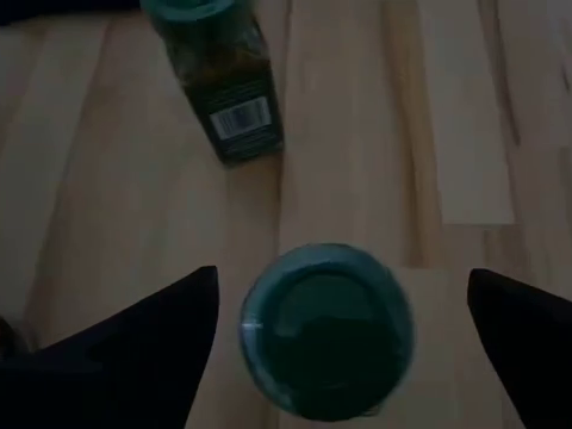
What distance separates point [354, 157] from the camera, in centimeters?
23.7 centimeters.
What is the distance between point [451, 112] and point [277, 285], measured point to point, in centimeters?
19.5 centimeters.
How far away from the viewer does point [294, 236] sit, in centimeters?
22.2 centimeters.
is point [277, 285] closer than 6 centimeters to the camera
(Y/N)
N.
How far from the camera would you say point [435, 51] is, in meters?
0.262 meters.
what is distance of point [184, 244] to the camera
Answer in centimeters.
22.8 centimeters.
